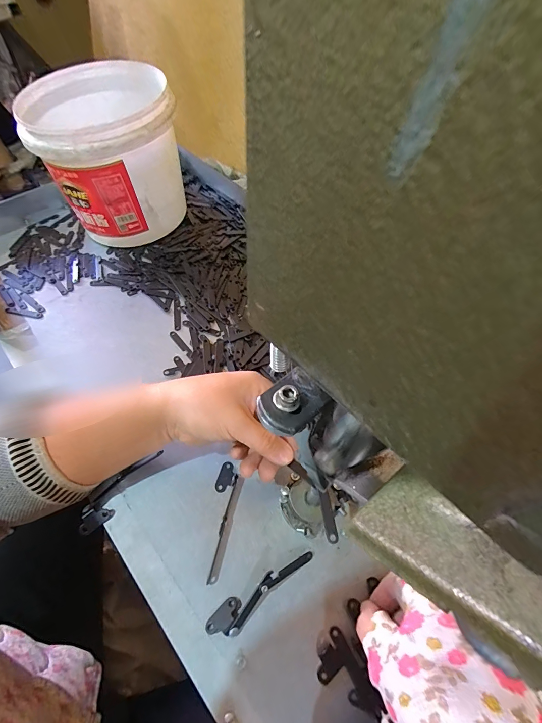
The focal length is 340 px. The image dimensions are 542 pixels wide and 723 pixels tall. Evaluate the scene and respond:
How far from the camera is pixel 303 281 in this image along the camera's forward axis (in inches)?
2.99

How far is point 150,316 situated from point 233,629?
0.339 meters

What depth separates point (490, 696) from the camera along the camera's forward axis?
0.156 meters

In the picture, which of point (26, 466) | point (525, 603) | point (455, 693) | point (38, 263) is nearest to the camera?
point (525, 603)

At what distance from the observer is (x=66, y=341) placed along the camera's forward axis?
0.389m

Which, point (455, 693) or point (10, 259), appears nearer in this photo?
point (455, 693)

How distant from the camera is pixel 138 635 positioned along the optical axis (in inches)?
17.59

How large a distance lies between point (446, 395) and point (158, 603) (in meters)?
0.289

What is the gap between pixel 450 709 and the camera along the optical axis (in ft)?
0.506

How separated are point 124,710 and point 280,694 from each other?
0.955 ft

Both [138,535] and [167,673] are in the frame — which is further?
[167,673]

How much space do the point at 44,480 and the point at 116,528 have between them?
75 millimetres

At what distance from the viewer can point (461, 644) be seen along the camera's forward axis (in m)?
0.171

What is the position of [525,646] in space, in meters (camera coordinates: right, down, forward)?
(0.058, 0.066, 0.078)

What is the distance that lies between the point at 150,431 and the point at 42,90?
0.481m

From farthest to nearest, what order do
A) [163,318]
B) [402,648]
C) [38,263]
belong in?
[38,263]
[163,318]
[402,648]

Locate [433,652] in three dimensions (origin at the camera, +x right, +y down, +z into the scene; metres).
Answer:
(0.083, 0.150, 0.171)

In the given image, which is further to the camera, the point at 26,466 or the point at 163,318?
the point at 163,318

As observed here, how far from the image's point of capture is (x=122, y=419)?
259 mm

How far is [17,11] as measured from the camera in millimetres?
1254

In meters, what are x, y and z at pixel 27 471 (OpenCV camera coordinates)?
(-0.189, 0.086, 0.242)

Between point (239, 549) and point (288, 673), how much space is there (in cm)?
8.8

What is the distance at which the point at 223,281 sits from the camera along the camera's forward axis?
1.501 ft
